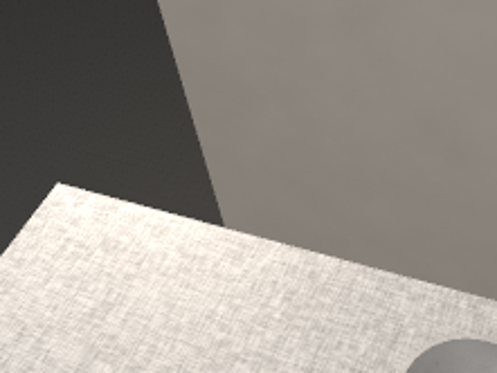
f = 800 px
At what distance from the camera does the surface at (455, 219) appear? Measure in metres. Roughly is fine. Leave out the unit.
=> 0.85
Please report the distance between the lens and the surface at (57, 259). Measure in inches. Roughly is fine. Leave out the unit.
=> 25
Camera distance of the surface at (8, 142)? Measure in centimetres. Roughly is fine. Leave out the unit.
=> 180
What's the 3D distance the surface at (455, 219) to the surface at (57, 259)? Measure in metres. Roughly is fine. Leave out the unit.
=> 0.43
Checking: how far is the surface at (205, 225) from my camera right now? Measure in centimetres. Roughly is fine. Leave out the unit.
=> 65
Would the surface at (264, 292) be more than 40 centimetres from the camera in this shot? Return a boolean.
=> true
